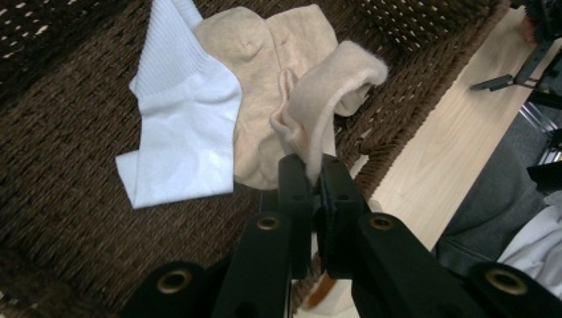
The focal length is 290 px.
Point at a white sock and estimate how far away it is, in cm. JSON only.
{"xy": [184, 85], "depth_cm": 24.7}
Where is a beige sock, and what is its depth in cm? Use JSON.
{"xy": [339, 78], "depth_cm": 11.1}
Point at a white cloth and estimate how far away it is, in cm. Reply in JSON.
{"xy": [532, 255], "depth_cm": 40.2}
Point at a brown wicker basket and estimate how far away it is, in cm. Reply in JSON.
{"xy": [90, 244], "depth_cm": 23.9}
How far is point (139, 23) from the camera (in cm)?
26.1
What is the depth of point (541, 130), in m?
1.308
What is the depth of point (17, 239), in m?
0.227
